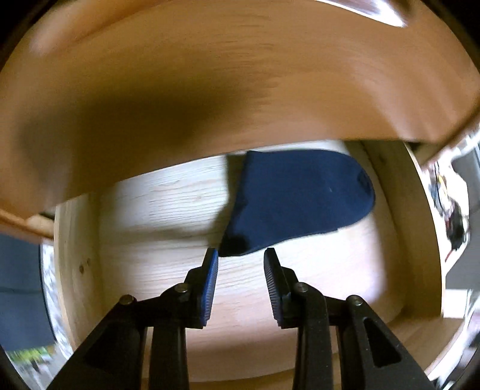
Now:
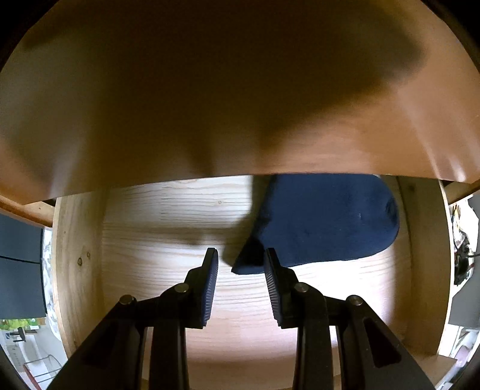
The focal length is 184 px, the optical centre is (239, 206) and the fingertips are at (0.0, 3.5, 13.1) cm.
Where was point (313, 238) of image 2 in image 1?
[289, 216]
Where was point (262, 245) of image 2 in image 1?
[242, 230]
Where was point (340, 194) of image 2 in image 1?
[309, 171]
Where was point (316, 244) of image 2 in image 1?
[293, 221]
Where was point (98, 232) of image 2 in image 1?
[95, 239]
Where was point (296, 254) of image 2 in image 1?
[275, 233]
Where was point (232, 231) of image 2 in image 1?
[214, 221]
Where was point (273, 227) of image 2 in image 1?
[251, 211]
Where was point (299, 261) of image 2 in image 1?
[278, 239]
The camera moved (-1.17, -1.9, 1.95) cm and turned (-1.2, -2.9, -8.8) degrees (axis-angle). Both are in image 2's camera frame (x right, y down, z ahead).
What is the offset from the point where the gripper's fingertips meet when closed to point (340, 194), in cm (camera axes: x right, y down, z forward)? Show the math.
Same point in image 1: (309, 171)
Lens distortion: too large to triangulate
Depth by eye ≈ 15.4 cm
Right of the camera ≈ 9.4 cm
Down from the camera ≈ -1.1 cm
From the fingertips = (right, down, depth) - fingertips = (9.4, -1.1, 15.4) - (0.0, 3.5, 13.1) = (9.4, -4.6, 2.3) cm
Would closing now pinch that exact spot? no
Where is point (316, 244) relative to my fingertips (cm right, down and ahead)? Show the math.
Same point in image 1: (293, 221)
Lens distortion: too large to triangulate
Depth by eye ≈ 14.9 cm
Right of the camera ≈ 6.8 cm
Down from the camera ≈ 3.4 cm
From the fingertips = (right, down, depth) - fingertips = (6.8, 3.4, 14.9) - (0.0, 3.5, 13.1) = (6.8, -0.1, 1.8) cm
Would closing now pinch that exact spot? no
